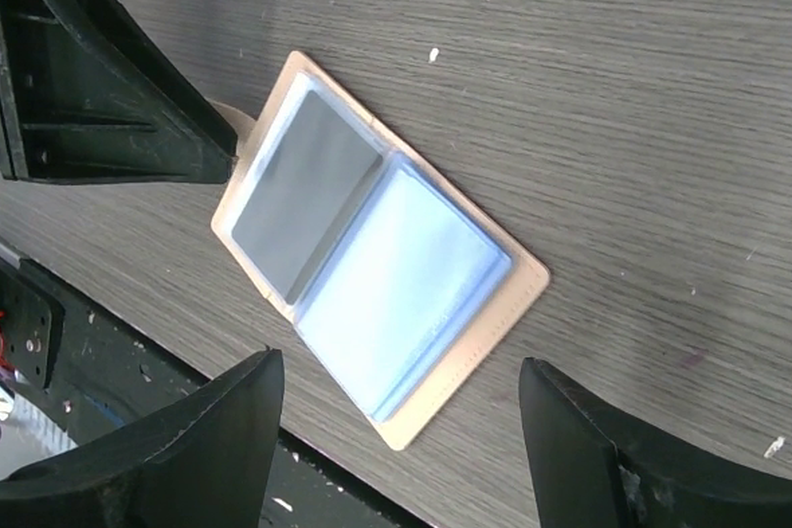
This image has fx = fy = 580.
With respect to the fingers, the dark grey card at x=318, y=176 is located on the left.
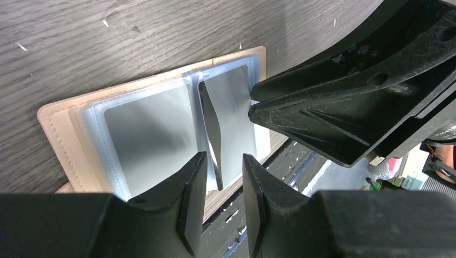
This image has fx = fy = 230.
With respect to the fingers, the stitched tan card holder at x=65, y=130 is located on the left.
